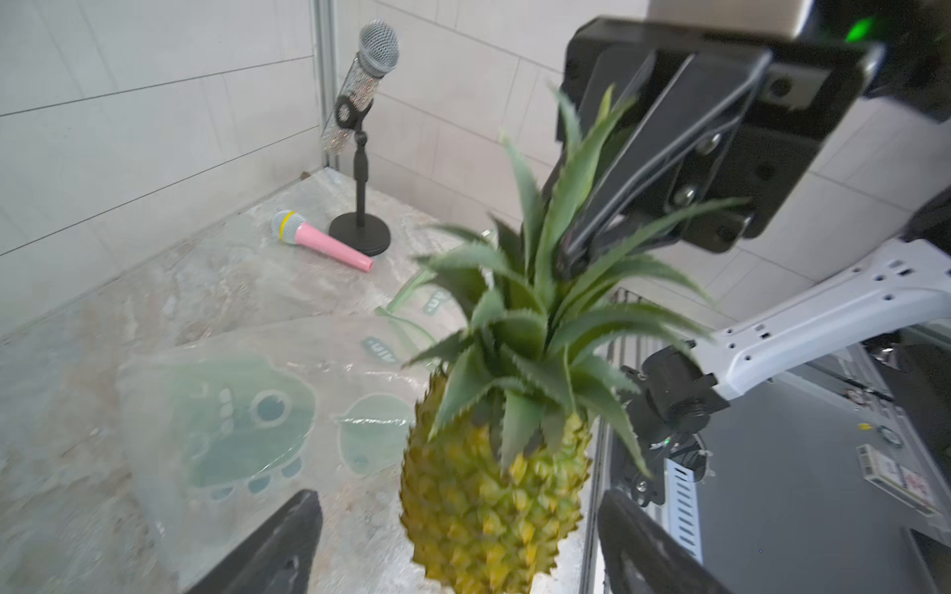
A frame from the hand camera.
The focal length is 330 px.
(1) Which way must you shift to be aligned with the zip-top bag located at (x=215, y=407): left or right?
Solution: Left, that's it.
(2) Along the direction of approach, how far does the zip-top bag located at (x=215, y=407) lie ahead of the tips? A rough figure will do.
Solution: It's 0.24 m.
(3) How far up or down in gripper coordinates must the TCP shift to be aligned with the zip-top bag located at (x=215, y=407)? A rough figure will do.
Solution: Go 0.18 m down.
